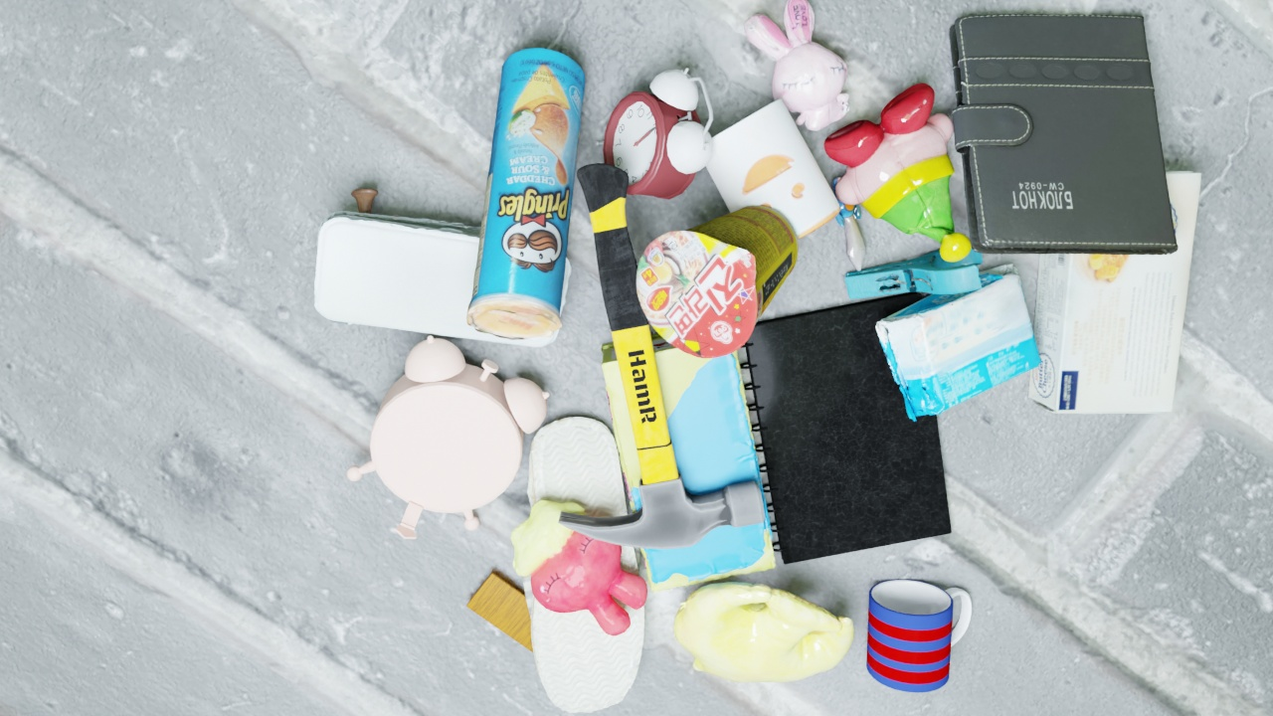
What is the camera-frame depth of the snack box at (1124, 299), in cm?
79.1
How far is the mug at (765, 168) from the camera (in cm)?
76.0
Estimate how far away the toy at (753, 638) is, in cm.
83.5
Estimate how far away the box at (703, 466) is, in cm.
81.7
